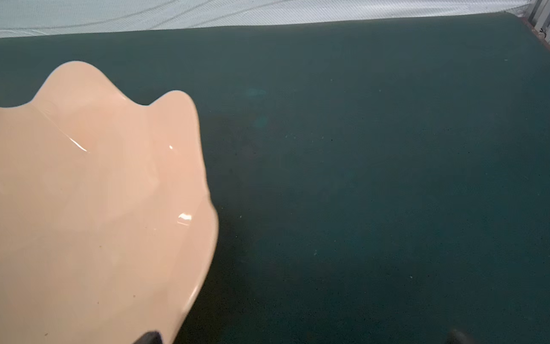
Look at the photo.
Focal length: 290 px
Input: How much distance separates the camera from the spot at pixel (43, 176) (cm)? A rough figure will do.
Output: 23 cm
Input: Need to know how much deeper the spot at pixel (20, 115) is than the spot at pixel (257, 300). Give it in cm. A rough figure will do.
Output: 6 cm
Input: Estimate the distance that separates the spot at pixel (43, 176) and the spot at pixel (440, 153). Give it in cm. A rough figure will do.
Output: 30 cm
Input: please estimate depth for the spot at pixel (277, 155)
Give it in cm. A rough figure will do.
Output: 24 cm
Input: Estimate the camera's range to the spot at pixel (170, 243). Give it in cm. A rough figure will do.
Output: 19 cm
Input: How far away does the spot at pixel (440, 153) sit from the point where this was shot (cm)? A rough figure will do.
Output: 22 cm
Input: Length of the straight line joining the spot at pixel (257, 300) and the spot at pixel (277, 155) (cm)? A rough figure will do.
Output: 11 cm
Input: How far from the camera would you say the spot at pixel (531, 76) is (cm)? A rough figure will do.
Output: 27 cm
